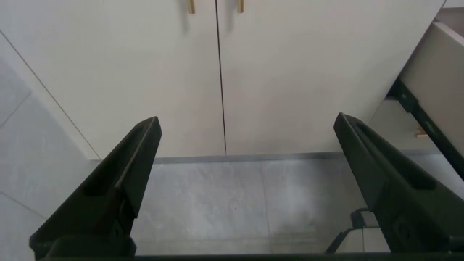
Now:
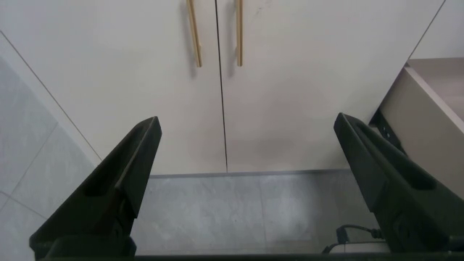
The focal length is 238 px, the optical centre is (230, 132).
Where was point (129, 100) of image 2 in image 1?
[111, 61]
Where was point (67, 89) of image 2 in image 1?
[36, 46]
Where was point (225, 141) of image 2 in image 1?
[224, 116]
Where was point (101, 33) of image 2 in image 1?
out of view
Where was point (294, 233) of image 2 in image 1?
[300, 222]
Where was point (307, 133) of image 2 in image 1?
[316, 107]
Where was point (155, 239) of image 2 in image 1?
[146, 228]
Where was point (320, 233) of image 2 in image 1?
[328, 221]
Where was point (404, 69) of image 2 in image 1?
[433, 24]
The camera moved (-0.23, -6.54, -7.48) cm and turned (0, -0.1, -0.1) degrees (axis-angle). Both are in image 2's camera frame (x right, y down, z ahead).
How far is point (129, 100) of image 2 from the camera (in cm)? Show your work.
Same point in image 1: (111, 61)
Lens distortion: small
Corrected for the turn = (111, 61) rotated by (0, 0.1, 0.1) degrees = (112, 61)
Parallax in y = 61 - 100 = -39 px
Pixels from centre = 61 - 132 = -71 px
Depth = (focal length * move down - pixels from centre * move ahead) / parallax = (238 * (-6.54) - (-71) * (-7.48)) / (-39) = (-1556.52 - 531.08) / (-39) = -2087.6 / (-39) = 53.5 cm
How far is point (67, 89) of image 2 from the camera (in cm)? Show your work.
Same point in image 1: (36, 46)
Lens distortion: small
Corrected for the turn = (36, 46) rotated by (0, 0.1, 0.1) degrees = (37, 46)
Parallax in y = 46 - 89 = -43 px
Pixels from centre = 46 - 132 = -86 px
Depth = (focal length * move down - pixels from centre * move ahead) / parallax = (238 * (-6.54) - (-86) * (-7.48)) / (-43) = (-1556.52 - 643.28) / (-43) = -2199.8 / (-43) = 51.2 cm
